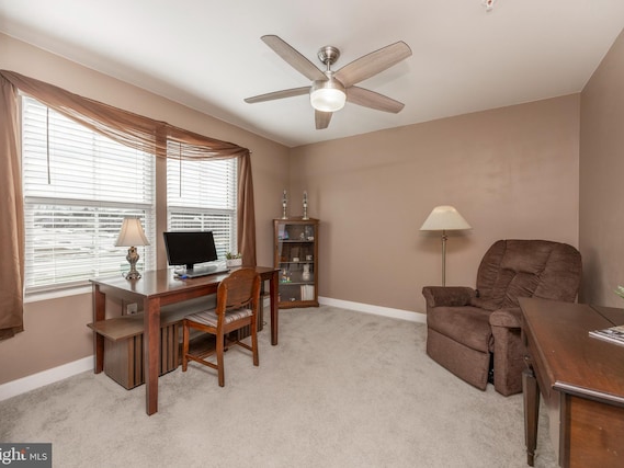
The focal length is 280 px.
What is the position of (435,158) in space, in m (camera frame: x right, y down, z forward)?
(1.52, -0.92, 3.30)

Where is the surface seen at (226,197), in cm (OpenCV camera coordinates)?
(-107, -46, 359)

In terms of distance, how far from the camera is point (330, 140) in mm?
4158

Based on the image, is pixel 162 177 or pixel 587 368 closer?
pixel 587 368

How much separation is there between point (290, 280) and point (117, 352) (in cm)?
227

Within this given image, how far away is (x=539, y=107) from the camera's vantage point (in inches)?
106

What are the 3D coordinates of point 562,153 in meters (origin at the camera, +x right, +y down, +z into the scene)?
(2.48, -0.79, 2.61)

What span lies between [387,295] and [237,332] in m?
1.94

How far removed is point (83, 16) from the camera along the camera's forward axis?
1.83 m

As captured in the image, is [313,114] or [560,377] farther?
[313,114]

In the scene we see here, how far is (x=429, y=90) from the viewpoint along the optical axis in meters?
2.59

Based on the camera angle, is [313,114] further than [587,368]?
Yes

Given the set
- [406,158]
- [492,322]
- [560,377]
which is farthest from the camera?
[406,158]

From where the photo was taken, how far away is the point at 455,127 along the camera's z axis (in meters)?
3.16

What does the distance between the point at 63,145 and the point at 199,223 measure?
4.40ft

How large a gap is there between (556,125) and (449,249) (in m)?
1.60

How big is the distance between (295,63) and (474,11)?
3.68 ft

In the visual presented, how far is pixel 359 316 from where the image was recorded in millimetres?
3649

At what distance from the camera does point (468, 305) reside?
102 inches

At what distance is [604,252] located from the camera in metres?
2.00

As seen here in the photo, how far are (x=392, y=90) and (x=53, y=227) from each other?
9.97 ft

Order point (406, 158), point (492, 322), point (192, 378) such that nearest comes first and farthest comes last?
point (492, 322) → point (192, 378) → point (406, 158)

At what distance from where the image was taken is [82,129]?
235 centimetres
